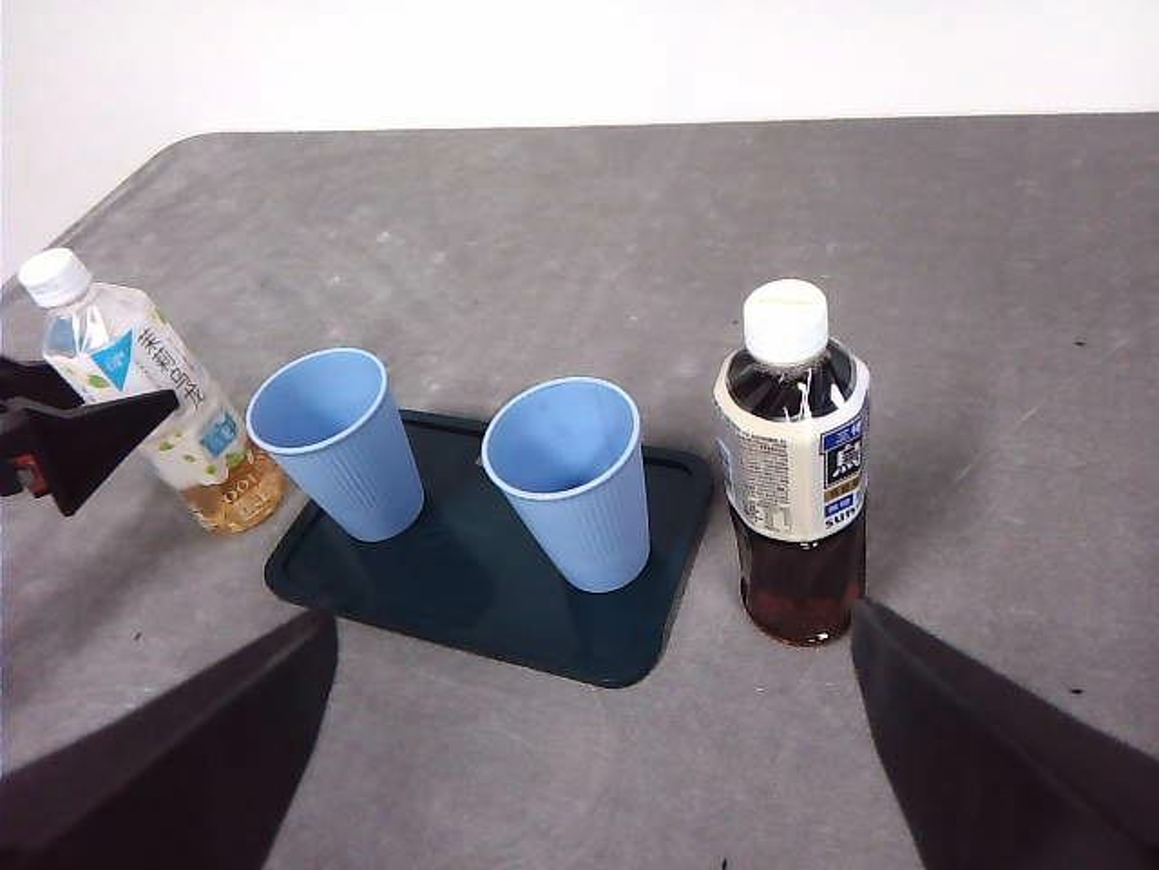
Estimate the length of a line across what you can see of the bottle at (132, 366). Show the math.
Real size ~ 21.0 cm
Edges: (31, 259), (270, 512)
Apparent size = sqrt((270 - 31)**2 + (512 - 259)**2) = 348 px
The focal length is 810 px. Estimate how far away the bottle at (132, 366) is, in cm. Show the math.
Distance = focal length * real size / apparent size = 810 * 21.0 / 348 = 48.9 cm
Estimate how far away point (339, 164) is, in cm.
89.8
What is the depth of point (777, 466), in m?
0.326
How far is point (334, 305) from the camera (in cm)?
72.5
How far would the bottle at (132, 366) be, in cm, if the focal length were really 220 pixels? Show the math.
Distance = focal length * real size / apparent size = 220 * 21.0 / 348 = 13.3 cm
